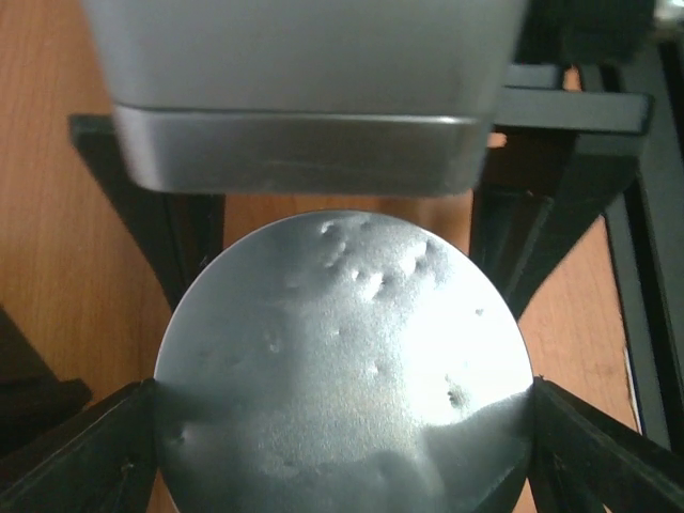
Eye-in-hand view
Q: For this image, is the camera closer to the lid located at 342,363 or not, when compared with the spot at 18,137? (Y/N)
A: Y.
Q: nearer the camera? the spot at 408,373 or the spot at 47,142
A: spot at 408,373
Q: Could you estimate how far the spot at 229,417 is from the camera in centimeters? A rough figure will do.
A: 9
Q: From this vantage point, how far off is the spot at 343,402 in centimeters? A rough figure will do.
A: 9
